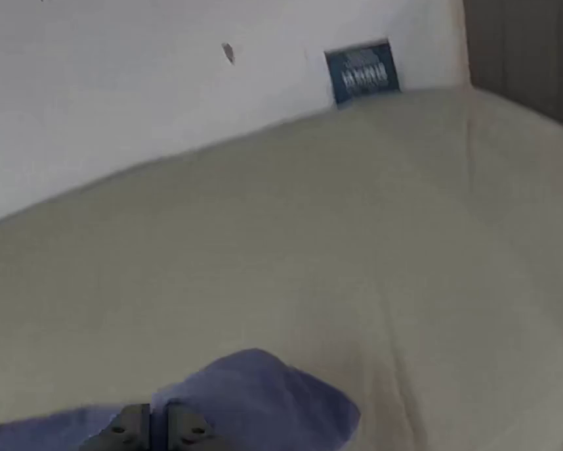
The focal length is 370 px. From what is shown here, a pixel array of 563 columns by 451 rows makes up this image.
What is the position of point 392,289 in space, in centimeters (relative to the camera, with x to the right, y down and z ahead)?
(12.7, 6.8, 41.0)

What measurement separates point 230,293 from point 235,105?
0.564m

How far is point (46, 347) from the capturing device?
16.00 inches

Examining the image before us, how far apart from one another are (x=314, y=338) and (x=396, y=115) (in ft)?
1.841

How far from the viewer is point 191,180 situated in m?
0.715

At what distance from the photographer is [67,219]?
0.698 m

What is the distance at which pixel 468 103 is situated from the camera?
0.740 meters

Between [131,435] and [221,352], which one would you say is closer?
[131,435]

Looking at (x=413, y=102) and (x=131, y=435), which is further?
(x=413, y=102)

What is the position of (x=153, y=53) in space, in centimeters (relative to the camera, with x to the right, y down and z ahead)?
(-26.6, -39.6, 75.9)

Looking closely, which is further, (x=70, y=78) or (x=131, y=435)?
(x=70, y=78)

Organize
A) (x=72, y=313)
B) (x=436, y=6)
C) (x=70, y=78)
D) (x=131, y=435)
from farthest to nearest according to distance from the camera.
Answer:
(x=436, y=6) → (x=70, y=78) → (x=72, y=313) → (x=131, y=435)

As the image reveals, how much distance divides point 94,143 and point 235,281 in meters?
0.612

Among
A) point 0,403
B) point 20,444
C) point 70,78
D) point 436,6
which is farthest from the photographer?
point 436,6

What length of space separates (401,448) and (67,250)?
60.8cm

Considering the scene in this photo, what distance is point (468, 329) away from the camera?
0.349 m

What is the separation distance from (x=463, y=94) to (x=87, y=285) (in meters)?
0.865

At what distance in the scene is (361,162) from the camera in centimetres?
63.9

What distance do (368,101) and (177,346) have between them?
0.715m

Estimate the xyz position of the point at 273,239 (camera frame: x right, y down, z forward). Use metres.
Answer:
(-0.011, 0.019, 0.520)

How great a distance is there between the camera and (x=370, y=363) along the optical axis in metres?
0.345

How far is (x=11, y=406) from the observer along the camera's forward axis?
328mm

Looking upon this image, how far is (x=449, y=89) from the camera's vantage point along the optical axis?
83.3 centimetres
